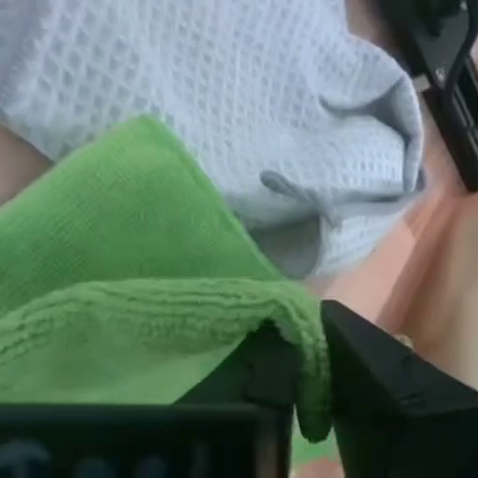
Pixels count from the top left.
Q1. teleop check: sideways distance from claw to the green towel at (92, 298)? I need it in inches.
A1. left by 1.9 inches

